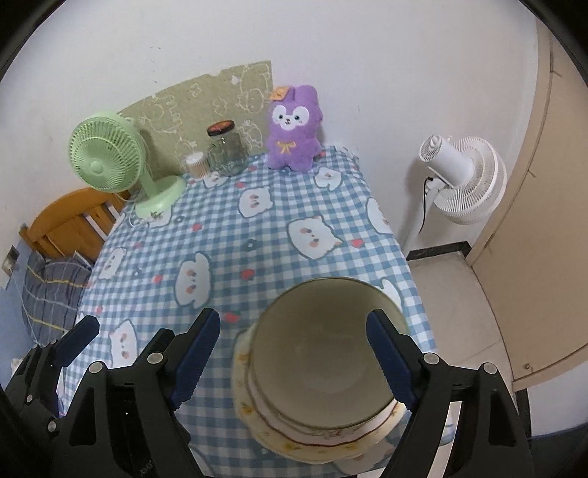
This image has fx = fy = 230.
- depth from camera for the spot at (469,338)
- 83.8 centimeters.
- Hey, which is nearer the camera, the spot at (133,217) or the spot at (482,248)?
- The spot at (133,217).
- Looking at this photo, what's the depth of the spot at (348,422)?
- 12.1 centimeters.
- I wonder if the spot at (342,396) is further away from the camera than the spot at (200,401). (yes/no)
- No.
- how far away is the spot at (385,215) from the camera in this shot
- 85.8 centimeters.
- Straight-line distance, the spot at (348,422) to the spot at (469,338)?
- 117.5 centimeters.
